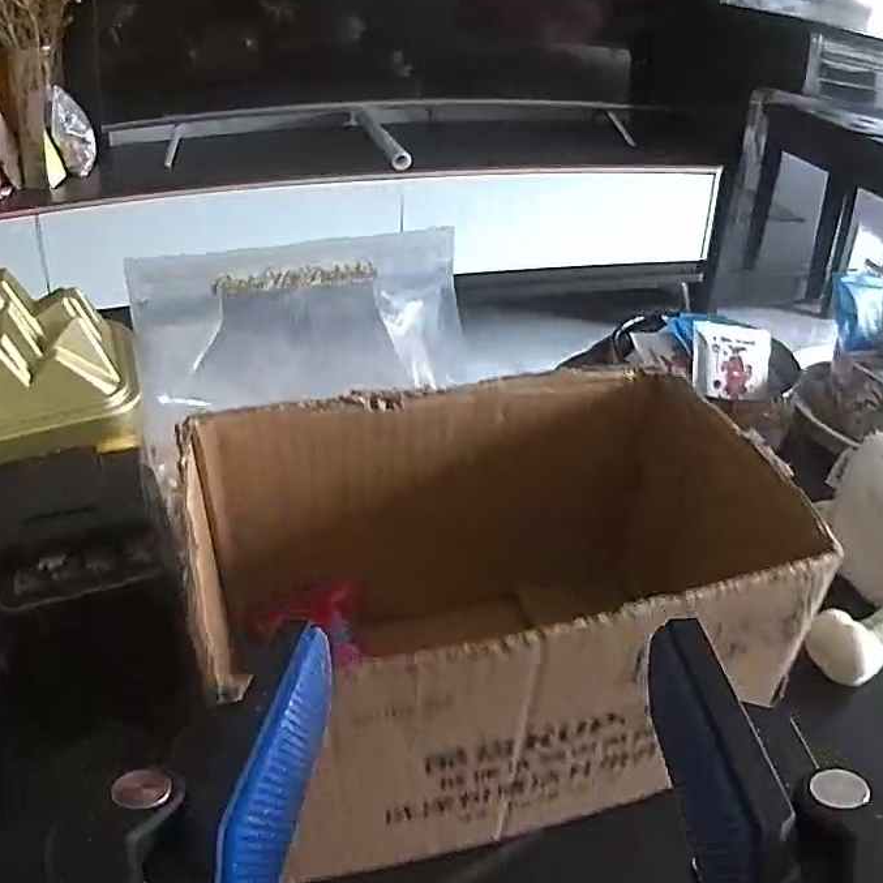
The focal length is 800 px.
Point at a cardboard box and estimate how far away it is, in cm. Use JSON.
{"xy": [515, 534], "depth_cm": 42.1}
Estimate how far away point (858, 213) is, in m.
1.769
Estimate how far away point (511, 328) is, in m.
1.677
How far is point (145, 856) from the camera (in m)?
0.068
